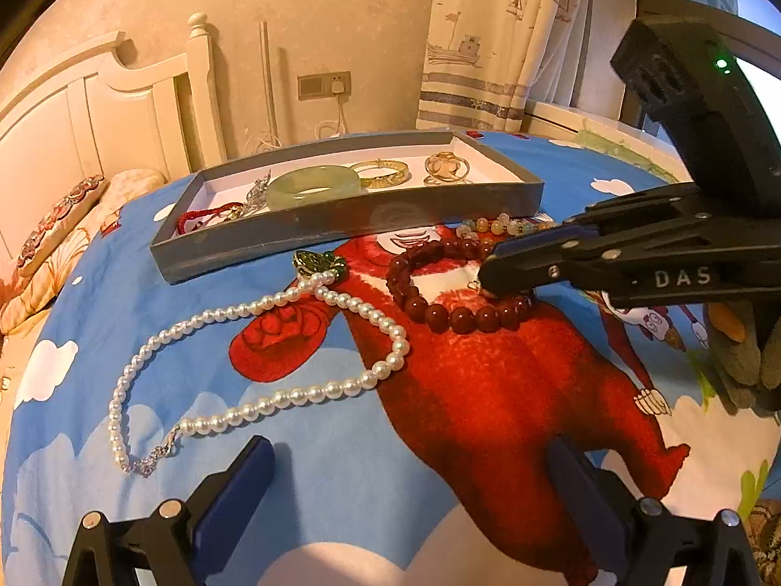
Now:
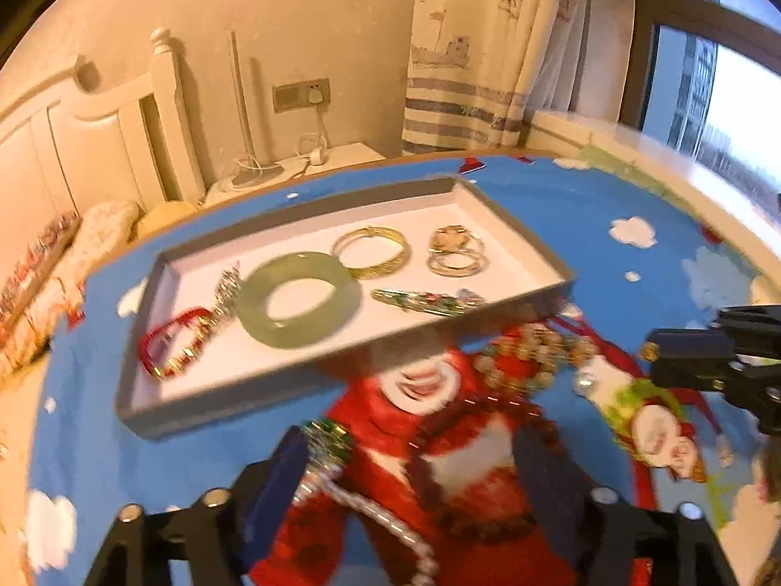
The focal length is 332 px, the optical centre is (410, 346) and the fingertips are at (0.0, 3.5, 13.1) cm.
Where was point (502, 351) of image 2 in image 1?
[479, 225]
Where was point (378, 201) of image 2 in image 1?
[389, 146]
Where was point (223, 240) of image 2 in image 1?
[255, 167]
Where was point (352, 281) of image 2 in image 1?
[362, 186]
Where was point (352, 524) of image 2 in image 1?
[337, 320]
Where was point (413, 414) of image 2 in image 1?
[401, 254]
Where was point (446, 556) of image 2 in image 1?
[417, 340]
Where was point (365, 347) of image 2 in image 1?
[367, 211]
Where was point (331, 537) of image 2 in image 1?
[314, 330]
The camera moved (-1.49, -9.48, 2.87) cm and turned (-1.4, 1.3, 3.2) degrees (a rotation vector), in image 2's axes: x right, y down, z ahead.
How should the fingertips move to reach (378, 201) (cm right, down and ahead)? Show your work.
Same point in image 1: (389, 146)
Lens distortion: too large to triangulate
Depth by eye: about 28.1 cm
Right of the camera: about -3.0 cm
Down from the camera: about -13.2 cm
From the fingertips = (right, down, depth) - fingertips = (-3.0, -13.2, 28.1) - (0.0, 3.5, 13.1) = (-3.0, -16.7, 15.0) cm
Would the fingertips close on that exact spot? no
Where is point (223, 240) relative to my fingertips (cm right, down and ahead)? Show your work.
Same point in image 1: (255, 167)
Lens distortion: too large to triangulate
Depth by eye: about 24.4 cm
Right of the camera: about -16.3 cm
Down from the camera: about -9.2 cm
From the fingertips = (right, down, depth) - fingertips = (-16.3, -9.2, 24.4) - (0.0, 3.5, 13.1) = (-16.3, -12.7, 11.3) cm
Would the fingertips close on that exact spot? no
